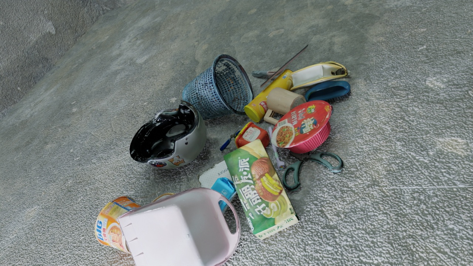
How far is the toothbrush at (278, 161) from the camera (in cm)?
103.7
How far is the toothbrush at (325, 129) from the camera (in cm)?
100.0
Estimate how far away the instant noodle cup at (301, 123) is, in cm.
97.3
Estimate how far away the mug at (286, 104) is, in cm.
110.5
